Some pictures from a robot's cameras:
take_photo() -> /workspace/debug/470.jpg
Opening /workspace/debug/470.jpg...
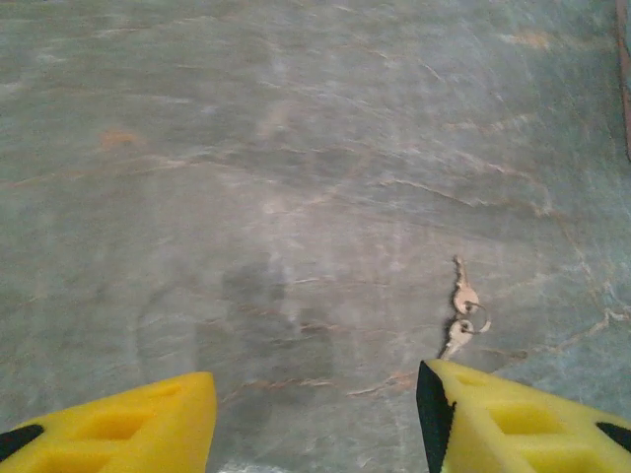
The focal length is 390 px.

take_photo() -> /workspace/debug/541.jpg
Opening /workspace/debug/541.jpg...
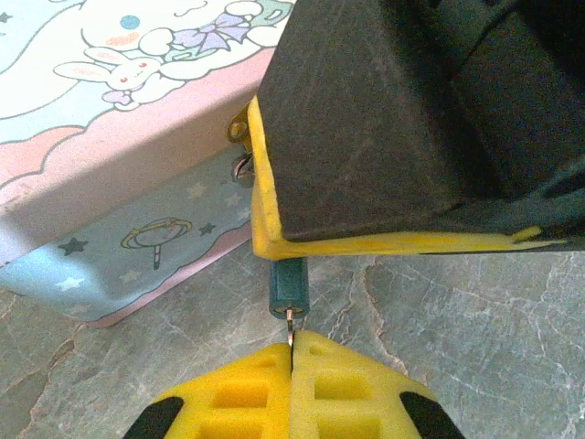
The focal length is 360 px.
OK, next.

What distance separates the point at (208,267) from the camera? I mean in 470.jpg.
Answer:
Depth: 18.3cm.
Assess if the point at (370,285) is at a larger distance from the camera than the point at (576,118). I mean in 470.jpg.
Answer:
no
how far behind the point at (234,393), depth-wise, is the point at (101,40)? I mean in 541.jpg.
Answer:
My estimate is 3.2cm.
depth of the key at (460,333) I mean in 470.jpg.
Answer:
Approximately 19.7cm.
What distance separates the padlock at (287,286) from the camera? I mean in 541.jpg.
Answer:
Its depth is about 9.4cm.
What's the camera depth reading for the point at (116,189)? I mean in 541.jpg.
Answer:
Depth: 8.4cm.
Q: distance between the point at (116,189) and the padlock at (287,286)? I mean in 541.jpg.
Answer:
approx 4.8cm
